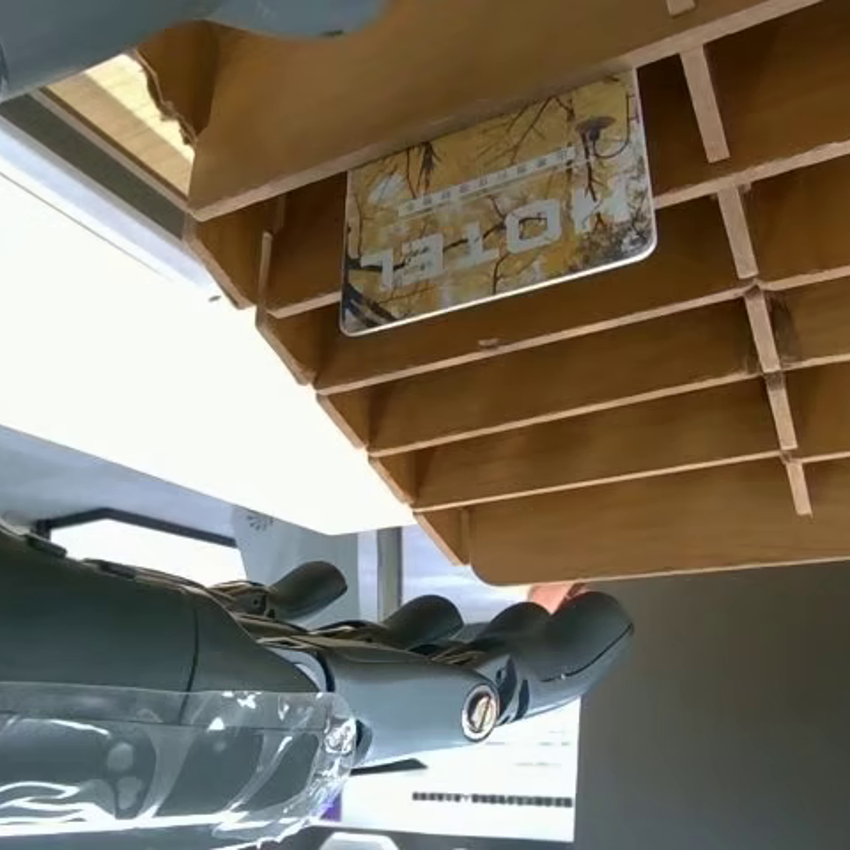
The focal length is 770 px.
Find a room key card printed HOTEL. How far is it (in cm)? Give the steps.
Position in the image: (498, 211)
Opposite edges: (346, 242), (648, 163)
Size in the image = √((648 − 346)² + (242 − 163)²) = 312 px
True size ≈ 5.2 cm
Distance = focal length × true size / size in the image = 770 × 5.2 / 312 = 12.8 cm
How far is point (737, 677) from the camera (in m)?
0.255
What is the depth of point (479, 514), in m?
0.234
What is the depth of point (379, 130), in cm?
13.6
